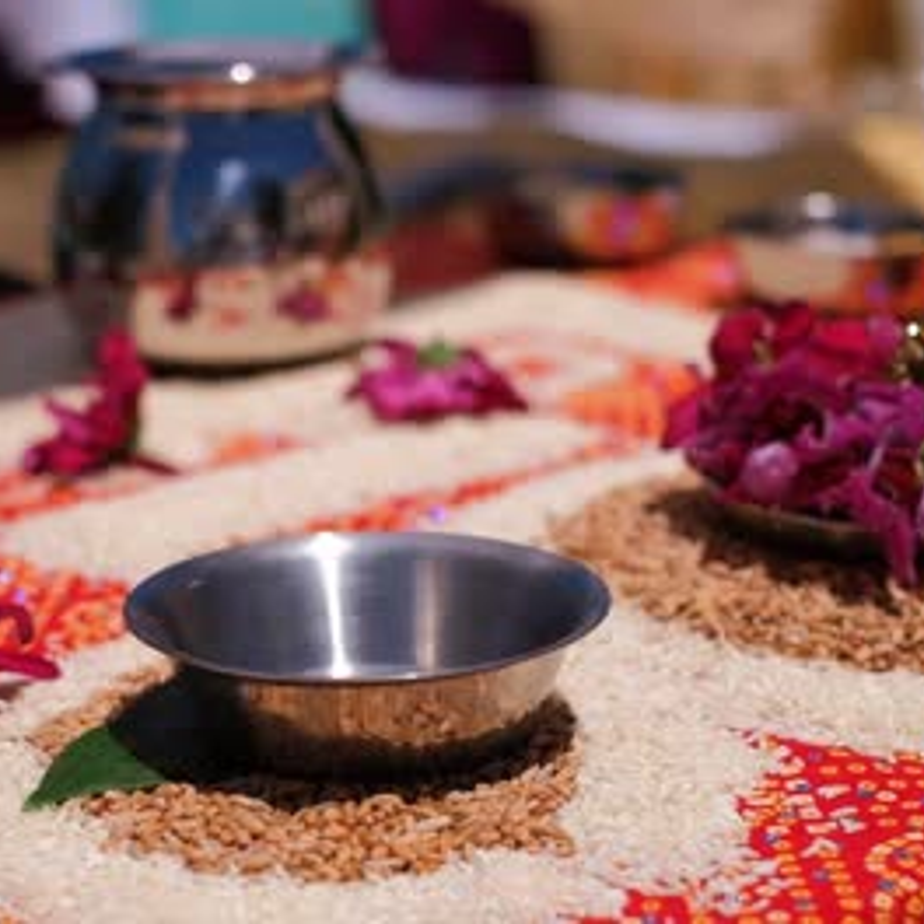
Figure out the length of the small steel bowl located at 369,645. Best guess, 100 millimeters.
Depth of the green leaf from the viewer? Close to 666 millimeters.
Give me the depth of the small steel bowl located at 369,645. It's 707 millimeters away.
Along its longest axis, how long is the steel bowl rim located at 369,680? Looks like 99 millimeters.
